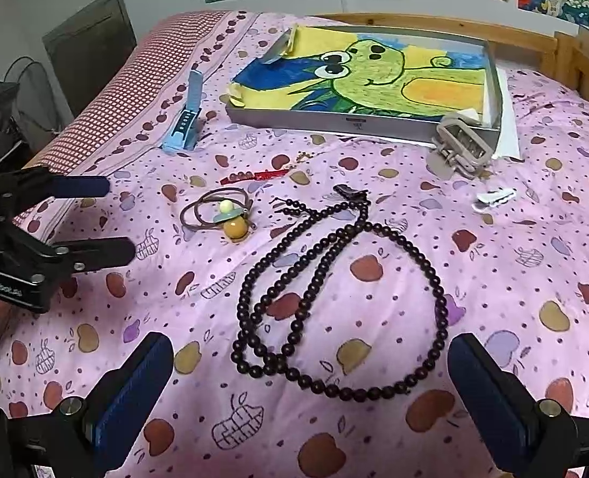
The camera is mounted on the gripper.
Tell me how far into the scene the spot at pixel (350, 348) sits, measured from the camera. around 14.0 centimetres
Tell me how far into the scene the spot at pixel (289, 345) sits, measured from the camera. around 14.1 centimetres
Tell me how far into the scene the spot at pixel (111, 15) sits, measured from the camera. around 116.9 centimetres
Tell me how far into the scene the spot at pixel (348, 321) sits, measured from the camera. around 14.9 centimetres
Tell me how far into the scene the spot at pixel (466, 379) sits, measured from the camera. around 8.5 centimetres
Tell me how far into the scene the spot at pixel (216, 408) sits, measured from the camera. around 12.8 centimetres
